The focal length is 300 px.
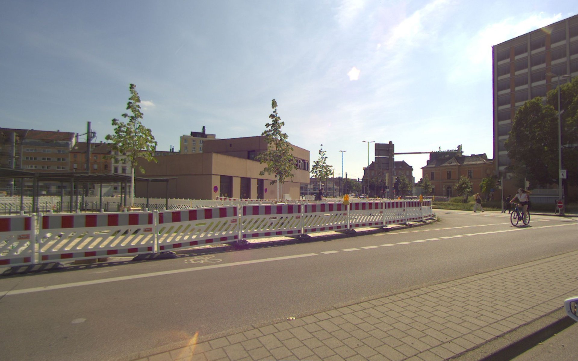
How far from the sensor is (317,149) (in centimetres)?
2739

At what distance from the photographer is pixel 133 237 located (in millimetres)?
9544

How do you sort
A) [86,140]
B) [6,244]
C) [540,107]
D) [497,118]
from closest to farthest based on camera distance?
[6,244] < [86,140] < [540,107] < [497,118]

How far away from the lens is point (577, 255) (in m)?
6.07

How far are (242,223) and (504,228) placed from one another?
1185 centimetres

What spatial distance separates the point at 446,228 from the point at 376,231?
315cm

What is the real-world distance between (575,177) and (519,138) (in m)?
8.72

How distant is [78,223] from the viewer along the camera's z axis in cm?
621

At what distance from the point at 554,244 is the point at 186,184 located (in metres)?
23.5

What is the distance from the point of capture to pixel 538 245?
25.6ft

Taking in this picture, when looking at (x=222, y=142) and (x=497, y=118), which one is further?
(x=497, y=118)

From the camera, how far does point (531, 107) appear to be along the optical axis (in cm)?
4385

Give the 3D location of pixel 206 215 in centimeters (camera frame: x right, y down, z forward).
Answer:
(-221, 81, 769)

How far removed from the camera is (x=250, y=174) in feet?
96.9

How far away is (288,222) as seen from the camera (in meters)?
14.5

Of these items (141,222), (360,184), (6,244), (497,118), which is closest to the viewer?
(141,222)

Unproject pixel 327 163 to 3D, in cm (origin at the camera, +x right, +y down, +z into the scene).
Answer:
(341, -172, 2762)

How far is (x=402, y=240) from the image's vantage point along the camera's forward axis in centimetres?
890

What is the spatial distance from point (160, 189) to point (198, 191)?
4.35 m

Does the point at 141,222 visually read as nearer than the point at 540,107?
Yes

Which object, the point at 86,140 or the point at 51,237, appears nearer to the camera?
the point at 51,237

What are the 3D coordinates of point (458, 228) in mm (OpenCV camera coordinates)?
(6727, 1767, 11897)

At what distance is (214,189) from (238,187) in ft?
12.4
